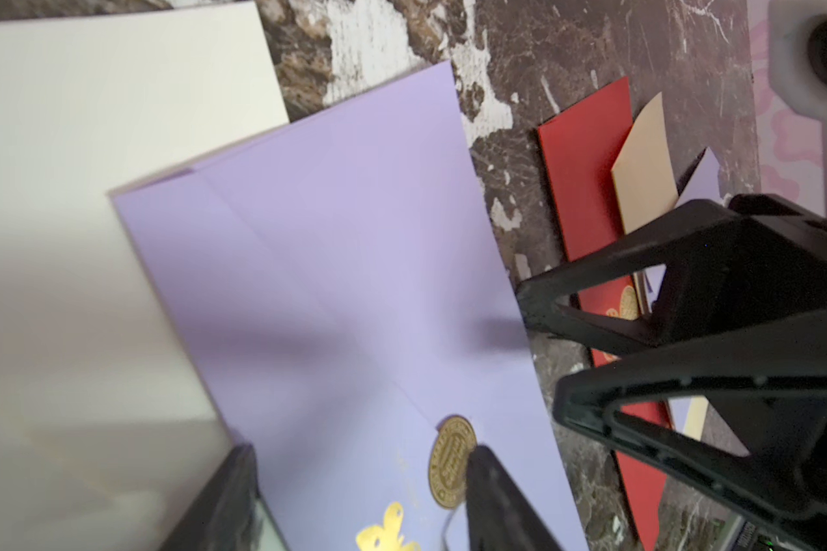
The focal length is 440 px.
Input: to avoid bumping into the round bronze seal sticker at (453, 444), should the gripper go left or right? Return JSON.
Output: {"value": "left"}
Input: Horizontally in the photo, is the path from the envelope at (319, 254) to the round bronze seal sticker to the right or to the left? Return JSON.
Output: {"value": "right"}
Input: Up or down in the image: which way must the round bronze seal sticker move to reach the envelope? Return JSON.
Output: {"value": "up"}
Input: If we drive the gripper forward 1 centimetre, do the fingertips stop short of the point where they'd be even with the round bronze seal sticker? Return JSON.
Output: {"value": true}
